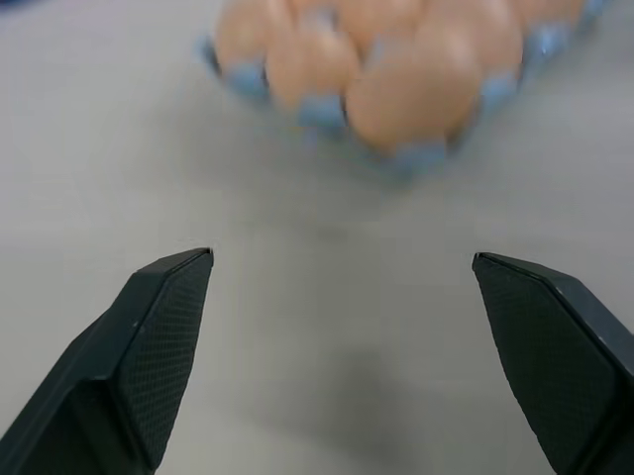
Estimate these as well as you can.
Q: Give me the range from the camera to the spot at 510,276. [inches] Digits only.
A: 3
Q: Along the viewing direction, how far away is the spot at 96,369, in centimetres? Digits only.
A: 6
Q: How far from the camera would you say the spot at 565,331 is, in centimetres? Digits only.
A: 7
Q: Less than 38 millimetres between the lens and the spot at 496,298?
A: no
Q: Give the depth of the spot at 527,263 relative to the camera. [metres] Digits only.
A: 0.09
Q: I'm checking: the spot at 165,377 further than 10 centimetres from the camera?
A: no
